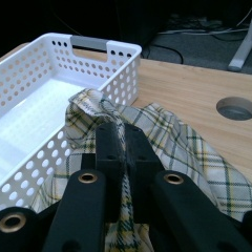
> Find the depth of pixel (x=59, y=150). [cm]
Close to 24.4 centimetres.
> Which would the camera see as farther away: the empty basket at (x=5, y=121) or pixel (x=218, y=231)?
I think the empty basket at (x=5, y=121).
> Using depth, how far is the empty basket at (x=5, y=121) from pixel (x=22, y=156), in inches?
Approximately 3.8 inches.
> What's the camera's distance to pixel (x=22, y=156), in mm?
It's roughly 312 millimetres from the lens.
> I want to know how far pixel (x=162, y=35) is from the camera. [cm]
The camera is 183.8 centimetres from pixel (x=162, y=35).
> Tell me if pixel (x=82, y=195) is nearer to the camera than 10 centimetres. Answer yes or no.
Yes.
